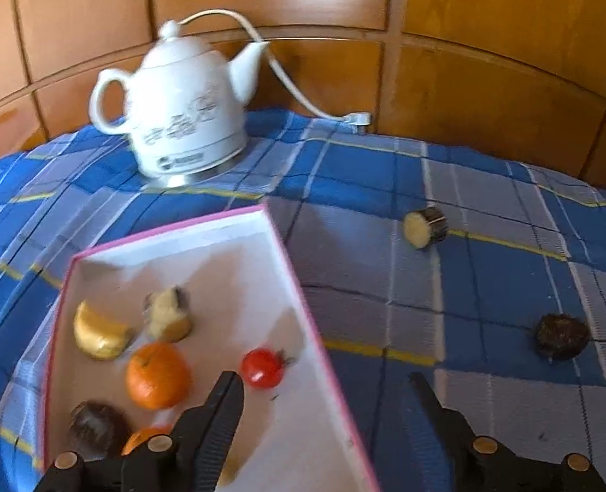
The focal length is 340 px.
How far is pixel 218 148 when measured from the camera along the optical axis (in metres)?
0.382

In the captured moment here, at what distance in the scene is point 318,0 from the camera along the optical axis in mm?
391

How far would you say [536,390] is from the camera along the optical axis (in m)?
0.188

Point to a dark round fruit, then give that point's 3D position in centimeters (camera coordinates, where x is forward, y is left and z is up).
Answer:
(562,335), at (19.4, -19.8, -6.2)

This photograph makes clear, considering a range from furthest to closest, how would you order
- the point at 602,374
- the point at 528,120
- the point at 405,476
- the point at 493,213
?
the point at 528,120, the point at 493,213, the point at 602,374, the point at 405,476

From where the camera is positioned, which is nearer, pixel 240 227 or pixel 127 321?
pixel 127 321

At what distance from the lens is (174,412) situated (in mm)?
183

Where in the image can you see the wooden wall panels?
[488,18]

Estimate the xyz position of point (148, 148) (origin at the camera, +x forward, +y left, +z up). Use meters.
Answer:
(0.357, 0.181, 0.119)

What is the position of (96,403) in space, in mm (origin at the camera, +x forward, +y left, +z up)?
(161, 129, -91)

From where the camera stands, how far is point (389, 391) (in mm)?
195

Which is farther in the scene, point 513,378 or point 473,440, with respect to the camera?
point 513,378

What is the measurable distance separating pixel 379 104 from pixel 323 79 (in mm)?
94

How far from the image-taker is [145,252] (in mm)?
281

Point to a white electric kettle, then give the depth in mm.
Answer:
(184, 114), 335 mm

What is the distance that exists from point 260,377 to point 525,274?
26.6 cm

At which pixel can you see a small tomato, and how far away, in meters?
(262, 368), 0.185 meters

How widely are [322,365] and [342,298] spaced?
0.080m

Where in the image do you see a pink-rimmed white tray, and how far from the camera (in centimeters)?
(292, 455), 16.4 centimeters

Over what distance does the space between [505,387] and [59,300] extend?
1.144 ft

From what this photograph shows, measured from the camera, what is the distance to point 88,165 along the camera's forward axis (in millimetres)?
425

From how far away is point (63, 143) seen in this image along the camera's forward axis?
22.55 inches
